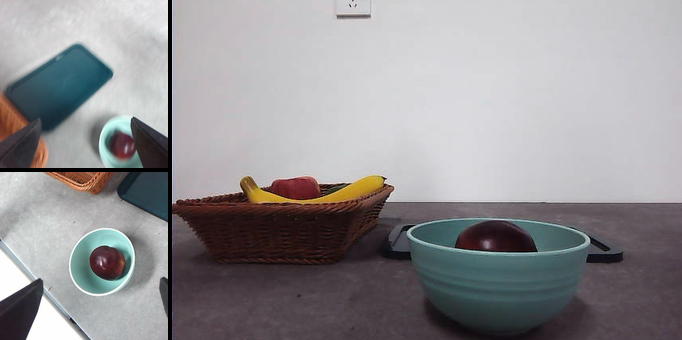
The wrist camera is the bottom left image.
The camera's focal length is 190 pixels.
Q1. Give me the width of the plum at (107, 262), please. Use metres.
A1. About 0.063 metres, judging by the image.

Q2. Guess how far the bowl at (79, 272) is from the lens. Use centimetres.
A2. About 35.1 centimetres.

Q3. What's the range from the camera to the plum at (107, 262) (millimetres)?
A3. Approximately 313 millimetres.

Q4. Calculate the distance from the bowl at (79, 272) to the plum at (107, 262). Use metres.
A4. 0.068 metres

